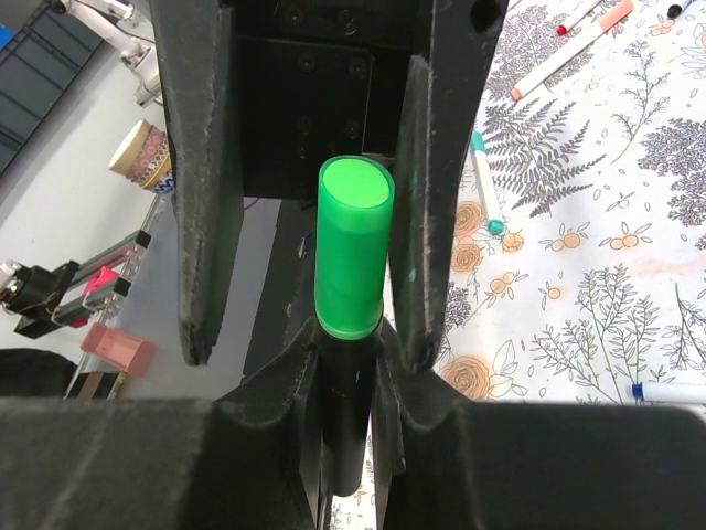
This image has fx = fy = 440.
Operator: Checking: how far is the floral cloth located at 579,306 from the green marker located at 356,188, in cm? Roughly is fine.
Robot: about 25 cm
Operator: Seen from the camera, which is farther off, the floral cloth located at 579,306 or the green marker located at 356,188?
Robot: the floral cloth
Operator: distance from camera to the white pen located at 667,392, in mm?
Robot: about 226 mm
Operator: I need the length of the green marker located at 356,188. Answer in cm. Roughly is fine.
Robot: about 4 cm
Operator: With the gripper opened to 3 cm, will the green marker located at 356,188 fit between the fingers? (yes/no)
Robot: yes
